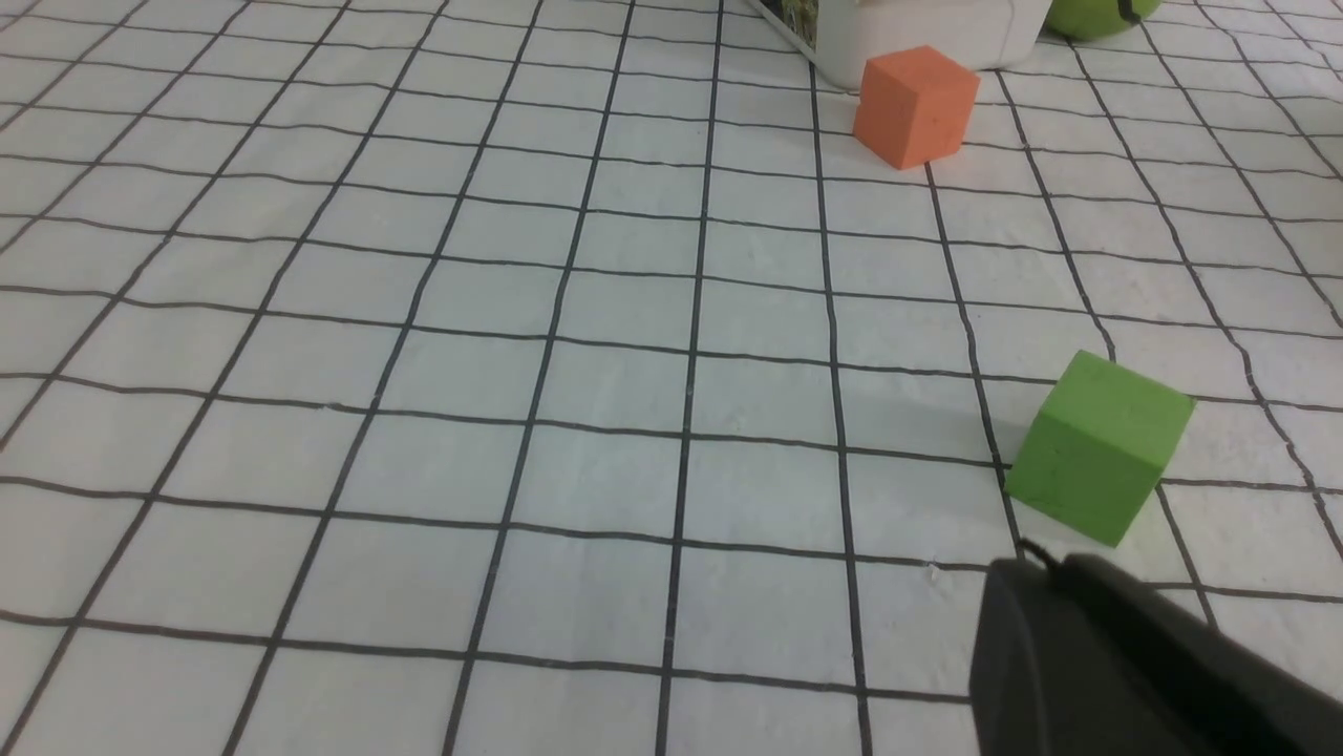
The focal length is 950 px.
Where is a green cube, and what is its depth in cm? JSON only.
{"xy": [1095, 447], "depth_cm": 26.2}
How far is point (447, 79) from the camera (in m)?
0.453
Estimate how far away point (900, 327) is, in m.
0.345
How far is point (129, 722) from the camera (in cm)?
21.6
